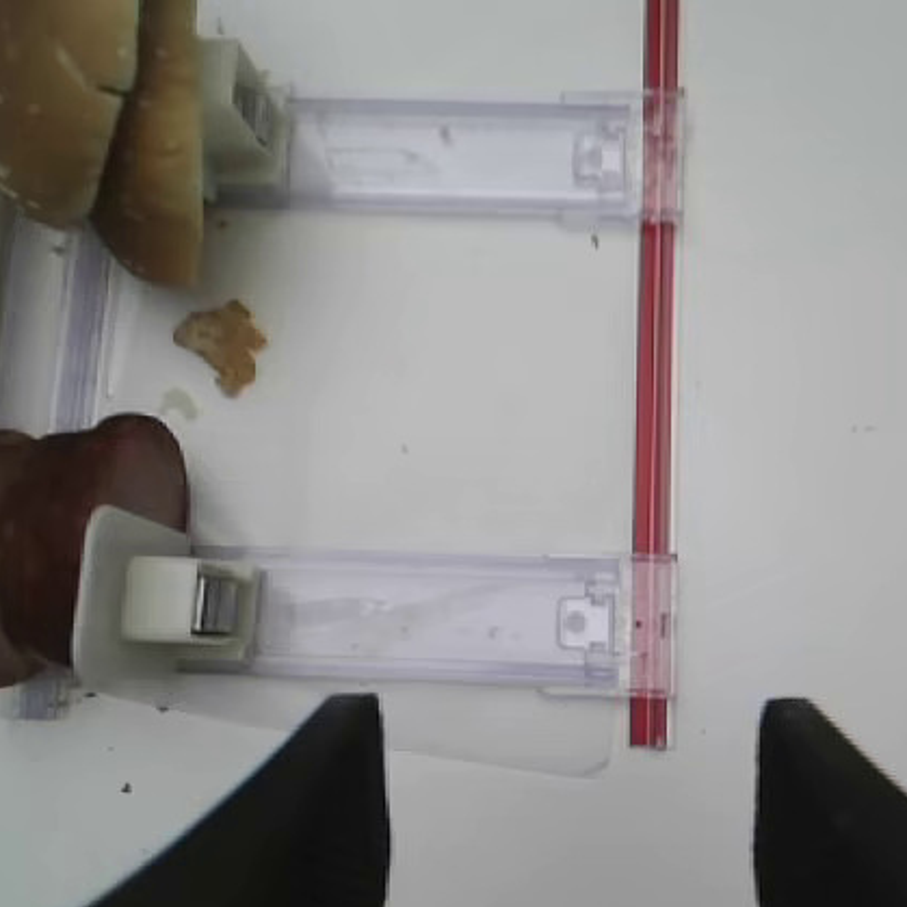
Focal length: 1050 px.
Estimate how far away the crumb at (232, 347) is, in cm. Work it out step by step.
Real size ≈ 2.4 cm
Opposite edges: (198, 313), (256, 371)
Apparent size = √((256 - 198)² + (371 - 313)²) = 82 px
Depth = focal length · real size / apparent size = 1050 · 2.4 / 82 = 30.7 cm
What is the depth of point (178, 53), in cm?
23.9
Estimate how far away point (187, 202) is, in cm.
25.0
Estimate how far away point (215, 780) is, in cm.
28.1
